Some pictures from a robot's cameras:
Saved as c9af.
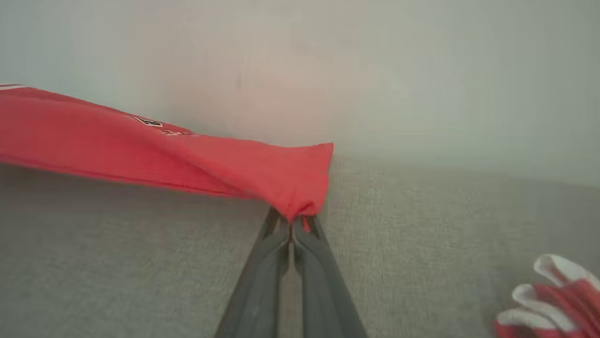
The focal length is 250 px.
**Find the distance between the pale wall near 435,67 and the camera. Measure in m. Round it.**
0.28 metres

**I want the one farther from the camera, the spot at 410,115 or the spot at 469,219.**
the spot at 410,115

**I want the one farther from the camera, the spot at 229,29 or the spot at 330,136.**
the spot at 330,136

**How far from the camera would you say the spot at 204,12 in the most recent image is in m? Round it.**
0.30 metres

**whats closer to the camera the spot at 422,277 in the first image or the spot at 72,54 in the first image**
the spot at 422,277 in the first image

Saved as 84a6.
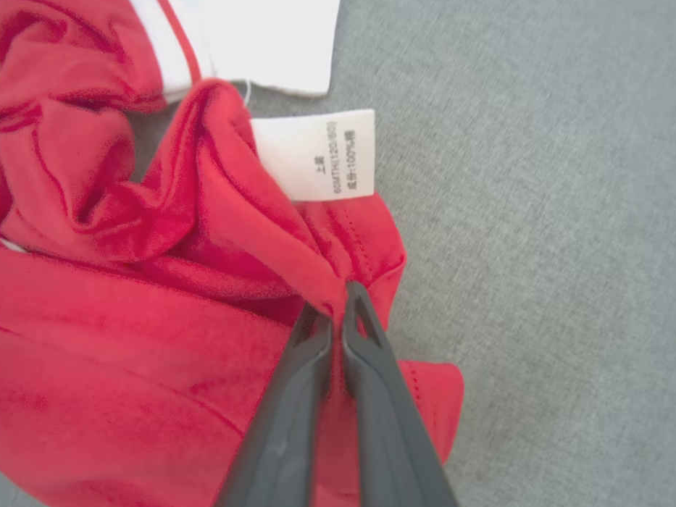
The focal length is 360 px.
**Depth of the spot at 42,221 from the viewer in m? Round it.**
0.11 metres

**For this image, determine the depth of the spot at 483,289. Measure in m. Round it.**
0.14 metres

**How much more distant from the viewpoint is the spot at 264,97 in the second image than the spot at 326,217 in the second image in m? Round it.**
0.02 metres

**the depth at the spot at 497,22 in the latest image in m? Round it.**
0.17 metres

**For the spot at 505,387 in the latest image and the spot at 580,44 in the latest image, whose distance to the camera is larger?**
the spot at 580,44 in the latest image

